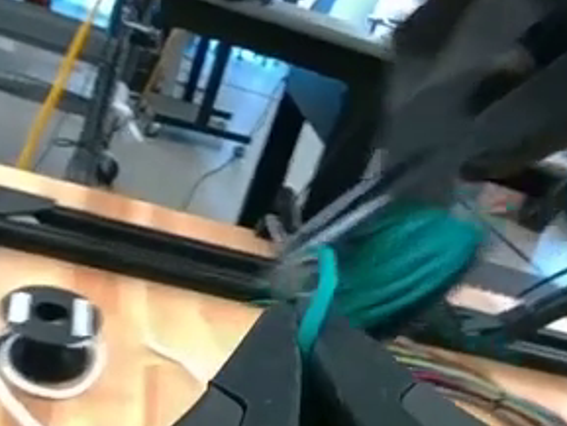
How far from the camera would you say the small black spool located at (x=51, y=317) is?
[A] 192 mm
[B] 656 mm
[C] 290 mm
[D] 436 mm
[D]
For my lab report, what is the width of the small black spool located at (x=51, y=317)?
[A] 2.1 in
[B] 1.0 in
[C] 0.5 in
[A]
